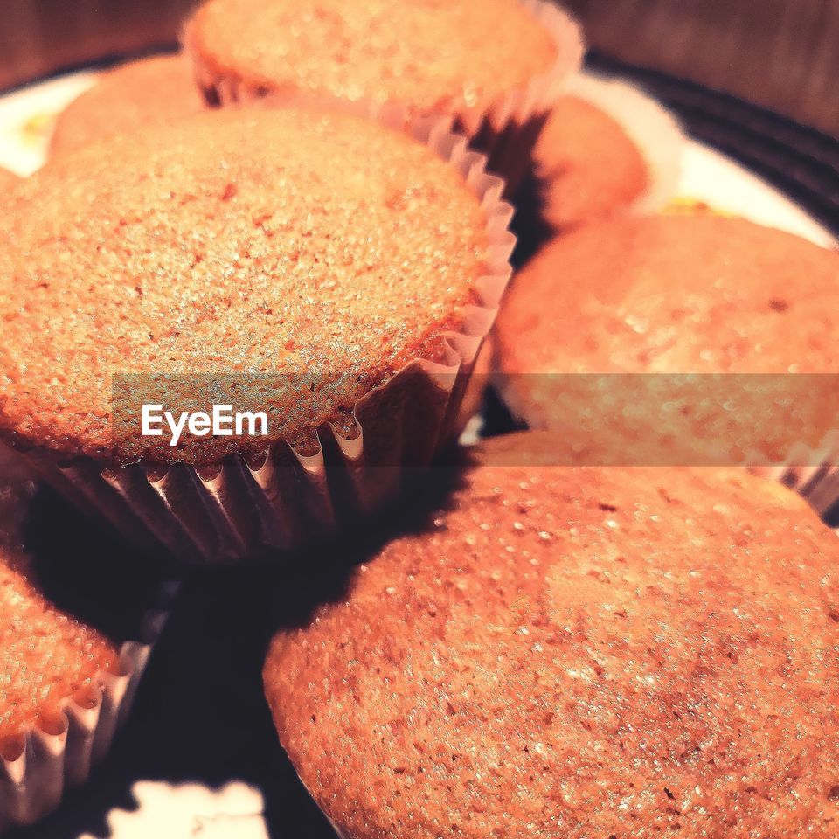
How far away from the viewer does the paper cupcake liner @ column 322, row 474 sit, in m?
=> 0.136 metres
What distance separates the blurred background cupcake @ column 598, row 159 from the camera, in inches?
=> 8.2 inches
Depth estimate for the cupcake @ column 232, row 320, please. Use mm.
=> 132 millimetres
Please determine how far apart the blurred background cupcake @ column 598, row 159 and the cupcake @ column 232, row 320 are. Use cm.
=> 10.5 centimetres
